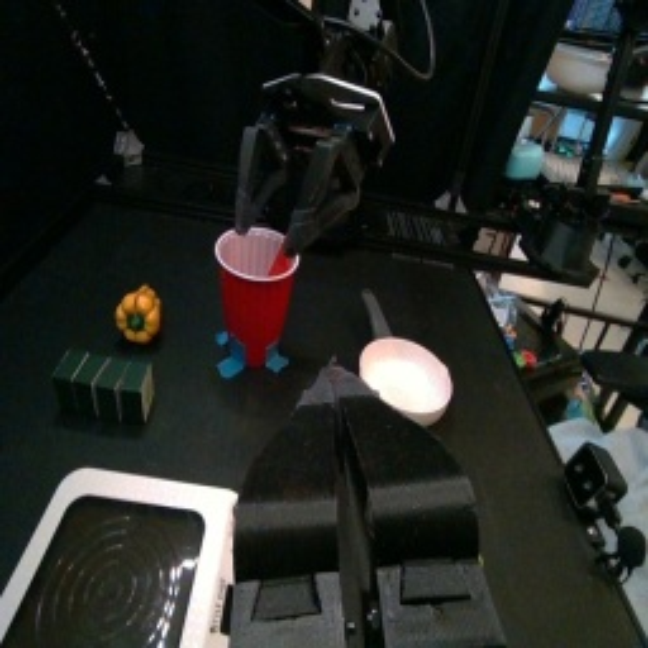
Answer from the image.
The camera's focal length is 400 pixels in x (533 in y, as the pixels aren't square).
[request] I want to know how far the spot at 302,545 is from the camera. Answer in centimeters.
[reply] 7.0 cm
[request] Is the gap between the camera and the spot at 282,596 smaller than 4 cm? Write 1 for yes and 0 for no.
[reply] 0
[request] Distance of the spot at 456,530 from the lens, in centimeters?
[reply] 7.1 cm
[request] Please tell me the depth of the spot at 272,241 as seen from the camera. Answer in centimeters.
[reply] 52.4 cm
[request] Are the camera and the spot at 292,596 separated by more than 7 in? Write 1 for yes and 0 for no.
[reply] 0
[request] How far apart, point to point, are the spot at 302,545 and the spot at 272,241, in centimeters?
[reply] 47.2 cm
